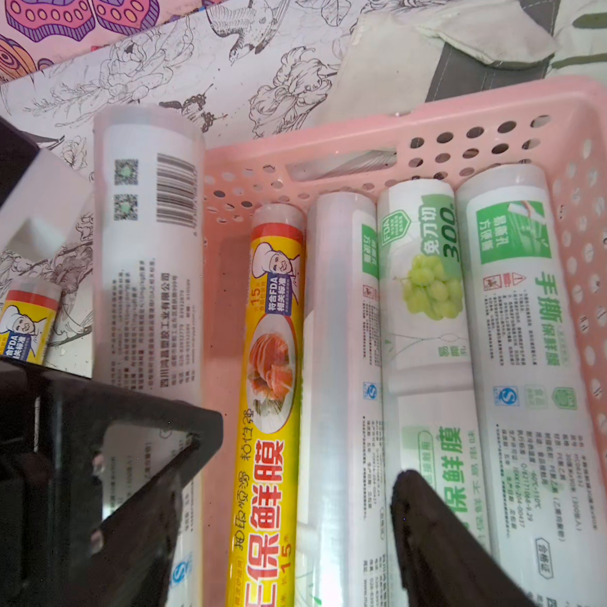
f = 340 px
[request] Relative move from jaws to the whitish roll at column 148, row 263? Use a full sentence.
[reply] The hand-frame displacement from the fingertips to the whitish roll at column 148, row 263 is 5.5 centimetres to the left, 4.0 centimetres up and 6.0 centimetres forward.
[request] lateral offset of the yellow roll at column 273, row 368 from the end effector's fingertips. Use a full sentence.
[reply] The side-to-side move that centers the gripper on the yellow roll at column 273, row 368 is 1.1 centimetres to the left.
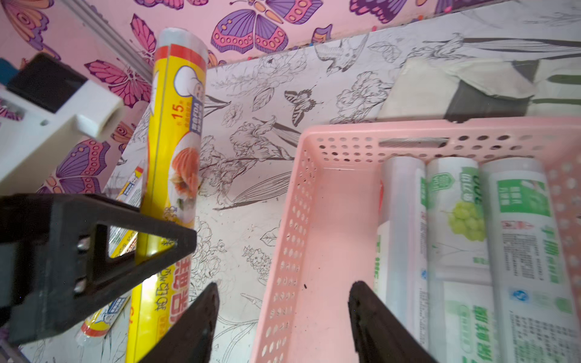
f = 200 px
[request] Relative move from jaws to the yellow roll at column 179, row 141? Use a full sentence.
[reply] The hand-frame displacement from the fingertips to the yellow roll at column 179, row 141 is 7.9 centimetres to the left, 4.3 centimetres up and 8.3 centimetres forward.
